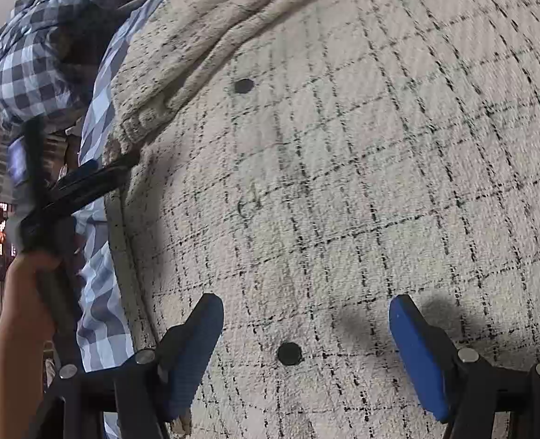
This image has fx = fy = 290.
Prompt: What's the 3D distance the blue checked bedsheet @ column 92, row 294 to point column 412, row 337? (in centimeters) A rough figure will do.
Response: 33 centimeters

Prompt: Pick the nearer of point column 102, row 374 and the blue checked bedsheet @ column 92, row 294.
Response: Point column 102, row 374

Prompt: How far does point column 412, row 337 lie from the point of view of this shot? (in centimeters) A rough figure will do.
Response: 8 centimeters

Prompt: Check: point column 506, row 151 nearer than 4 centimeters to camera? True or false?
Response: False

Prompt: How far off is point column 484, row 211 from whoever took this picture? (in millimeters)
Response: 81 millimeters

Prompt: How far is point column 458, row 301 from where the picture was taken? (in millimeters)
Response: 84 millimeters

